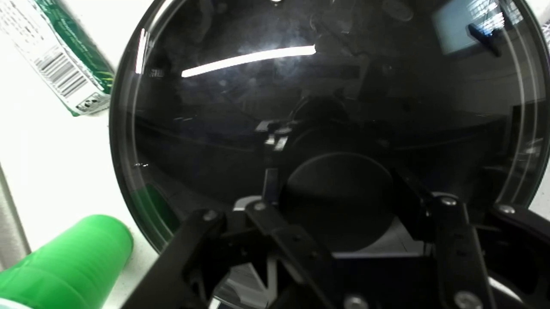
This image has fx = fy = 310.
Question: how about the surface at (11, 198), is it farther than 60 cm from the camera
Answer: nope

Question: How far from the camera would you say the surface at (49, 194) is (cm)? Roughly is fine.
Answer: I'd estimate 29 cm.

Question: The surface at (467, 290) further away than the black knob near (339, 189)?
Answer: nope

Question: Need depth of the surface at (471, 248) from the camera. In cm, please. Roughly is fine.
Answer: It's roughly 9 cm from the lens.

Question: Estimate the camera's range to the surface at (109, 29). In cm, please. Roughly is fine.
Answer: Its depth is about 24 cm.

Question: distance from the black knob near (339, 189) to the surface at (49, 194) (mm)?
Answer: It's about 282 mm.

